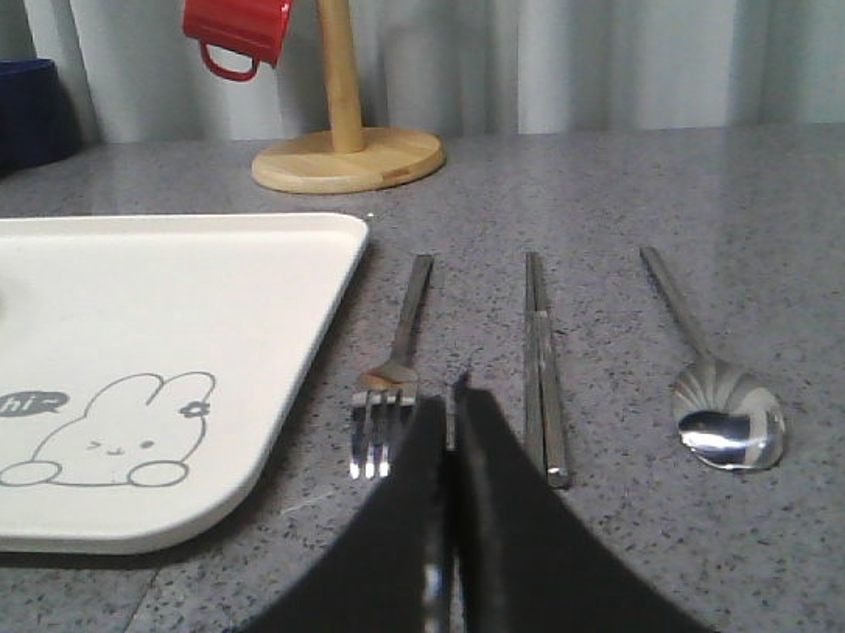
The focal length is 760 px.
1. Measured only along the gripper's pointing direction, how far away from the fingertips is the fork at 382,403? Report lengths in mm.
134
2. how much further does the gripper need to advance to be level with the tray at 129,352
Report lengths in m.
0.207
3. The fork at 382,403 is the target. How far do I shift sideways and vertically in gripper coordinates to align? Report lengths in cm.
2.5 left, 7.7 down
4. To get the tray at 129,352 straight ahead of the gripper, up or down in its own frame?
down
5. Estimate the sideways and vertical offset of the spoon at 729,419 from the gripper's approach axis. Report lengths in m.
0.095 right, 0.079 down
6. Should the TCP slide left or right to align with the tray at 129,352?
left
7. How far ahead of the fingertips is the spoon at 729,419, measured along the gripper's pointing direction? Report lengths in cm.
13.0
